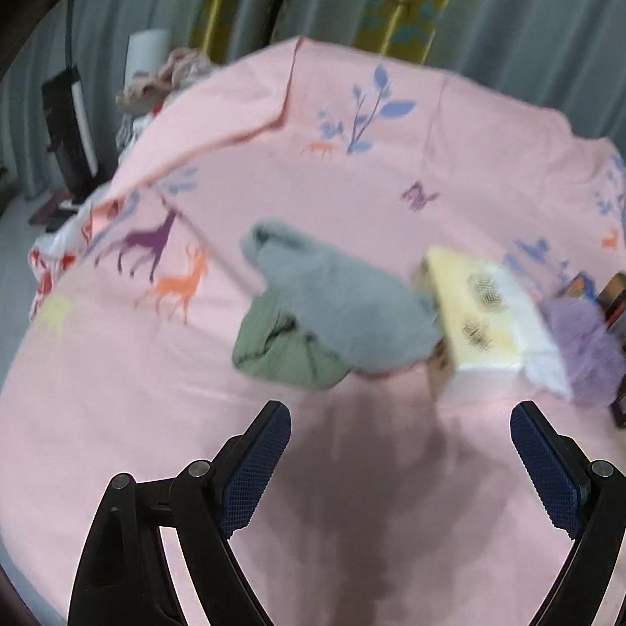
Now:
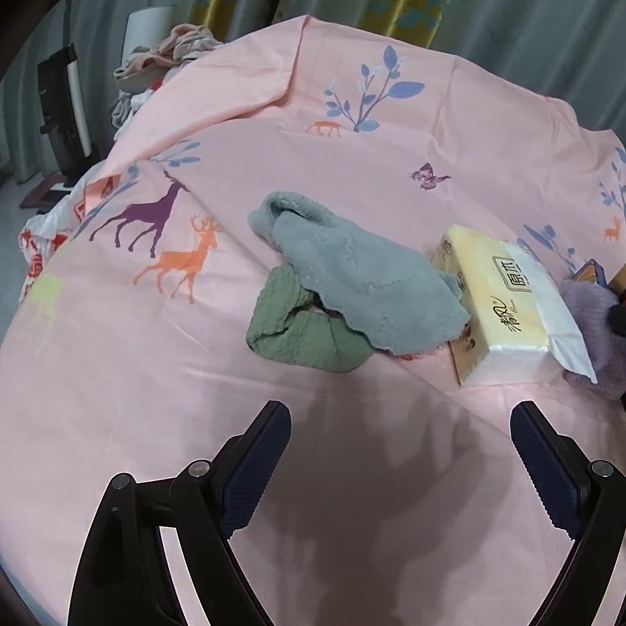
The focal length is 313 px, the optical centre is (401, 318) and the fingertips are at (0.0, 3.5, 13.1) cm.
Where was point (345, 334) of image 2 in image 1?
[321, 354]
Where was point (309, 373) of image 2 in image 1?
[290, 389]
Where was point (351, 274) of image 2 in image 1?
[327, 299]
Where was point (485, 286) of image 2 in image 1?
[458, 307]
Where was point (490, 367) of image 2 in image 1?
[461, 385]
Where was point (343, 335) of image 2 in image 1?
[320, 355]
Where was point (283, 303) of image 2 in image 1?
[265, 325]
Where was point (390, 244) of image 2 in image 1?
[367, 268]
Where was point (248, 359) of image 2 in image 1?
[234, 376]
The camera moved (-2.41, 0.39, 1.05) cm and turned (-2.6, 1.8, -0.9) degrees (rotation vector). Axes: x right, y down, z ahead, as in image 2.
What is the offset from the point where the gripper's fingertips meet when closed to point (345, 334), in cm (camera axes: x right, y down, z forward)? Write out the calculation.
In image 1: (321, 354)
Lens distortion: small
Corrected for the turn = (321, 354) rotated by (2.6, -1.8, 0.9) degrees = (310, 339)
Shift in x = 310 - 345 = -35 px
Pixels from centre = 310 - 401 = -91 px
Depth = (focal length * move right - pixels from centre * move ahead) / shift = (313 * (-2.41) - (-91) * 1.05) / (-35) = (-754.33 - (-95.55)) / (-35) = -658.78 / (-35) = 18.8 cm
Right of the camera = (x - centre x) * depth / focal length = (345 - 401) * 18.8 / 313 = -3.4 cm
Down from the camera = (y - centre y) * depth / focal length = (334 - 318) * 18.8 / 313 = 1.0 cm
From the fingertips = (right, down, depth) - fingertips = (-3.4, 1.0, 18.8) - (0.0, 3.5, 13.1) = (-3.4, -2.5, 5.7) cm
Between the fingers? no
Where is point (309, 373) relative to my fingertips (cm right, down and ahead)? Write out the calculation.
In image 1: (290, 389)
Lens distortion: too large to triangulate
Depth by eye: about 17.8 cm
Right of the camera: about -5.4 cm
Down from the camera: about 3.2 cm
From the fingertips = (right, down, depth) - fingertips = (-5.4, 3.2, 17.8) - (0.0, 3.5, 13.1) = (-5.4, -0.3, 4.7) cm
Between the fingers? no
